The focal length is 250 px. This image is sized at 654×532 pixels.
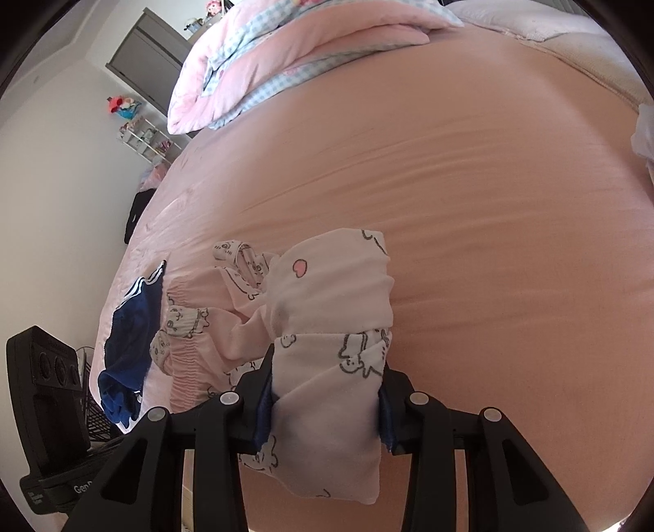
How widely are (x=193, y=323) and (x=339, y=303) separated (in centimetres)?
9.6

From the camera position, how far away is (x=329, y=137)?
0.30m

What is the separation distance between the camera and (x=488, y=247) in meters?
0.14

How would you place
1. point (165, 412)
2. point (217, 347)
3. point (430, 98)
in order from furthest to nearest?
point (430, 98) → point (217, 347) → point (165, 412)

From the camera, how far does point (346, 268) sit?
0.10m

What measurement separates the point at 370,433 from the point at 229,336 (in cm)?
9.5

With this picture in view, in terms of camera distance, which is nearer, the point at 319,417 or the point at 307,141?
the point at 319,417

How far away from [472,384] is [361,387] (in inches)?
3.03

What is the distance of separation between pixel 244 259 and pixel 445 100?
299 mm

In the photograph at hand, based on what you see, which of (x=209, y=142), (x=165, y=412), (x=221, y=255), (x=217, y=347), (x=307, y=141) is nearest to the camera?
(x=165, y=412)

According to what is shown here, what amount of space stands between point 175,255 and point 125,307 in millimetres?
192

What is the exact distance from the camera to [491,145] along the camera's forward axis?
167 mm

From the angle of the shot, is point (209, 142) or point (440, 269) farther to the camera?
point (209, 142)

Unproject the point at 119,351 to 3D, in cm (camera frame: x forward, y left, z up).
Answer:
(35.3, 40.4, -12.9)

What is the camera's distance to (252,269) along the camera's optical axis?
0.555 feet

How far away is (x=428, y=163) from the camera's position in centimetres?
19.6

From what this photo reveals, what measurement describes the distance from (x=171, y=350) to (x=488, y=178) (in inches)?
10.10

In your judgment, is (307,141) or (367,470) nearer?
(367,470)

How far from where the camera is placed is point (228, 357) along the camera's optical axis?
133 millimetres

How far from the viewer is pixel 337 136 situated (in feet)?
0.97

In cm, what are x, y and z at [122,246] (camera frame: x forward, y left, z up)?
(168.2, 182.6, 34.6)

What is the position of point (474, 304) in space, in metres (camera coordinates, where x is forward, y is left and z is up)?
(0.132, -0.088, -0.012)

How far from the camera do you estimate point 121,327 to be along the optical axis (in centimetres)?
39.9
